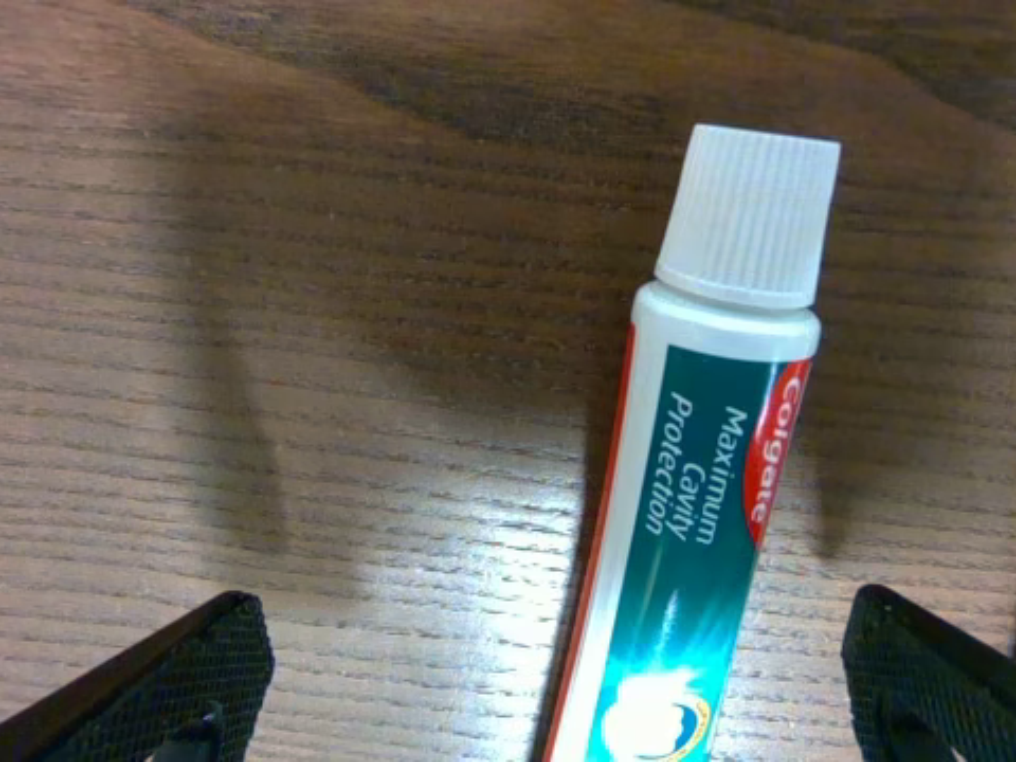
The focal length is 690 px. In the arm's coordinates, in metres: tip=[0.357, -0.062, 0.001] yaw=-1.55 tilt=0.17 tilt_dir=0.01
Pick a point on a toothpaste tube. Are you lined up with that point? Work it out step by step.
Toothpaste tube: at (693, 487)
Spot straight below the gripper: (532, 577)
Error right in the image ≈ 0.018 m
Error up in the image ≈ 0.027 m
Image right, in the arm's axes = (cos(yaw), sin(yaw)) = (cos(-1.55), sin(-1.55)) = (0.021, -1.000)
Image up, in the arm's axes = (-sin(yaw), cos(yaw)) = (1.000, 0.021)
Move = error right × image right + error up × image up = 0.018 × (0.021, -1.000) + 0.027 × (1.000, 0.021) = (0.027, -0.017) m
Goal = tip + move = (0.357, -0.062) + (0.027, -0.017) = (0.384, -0.079) m
Distance to move = √(0.027² + (-0.017)²) = 0.032 m
Lined up (within 0.02 m)? 0.032 ≥ 0.02, so no
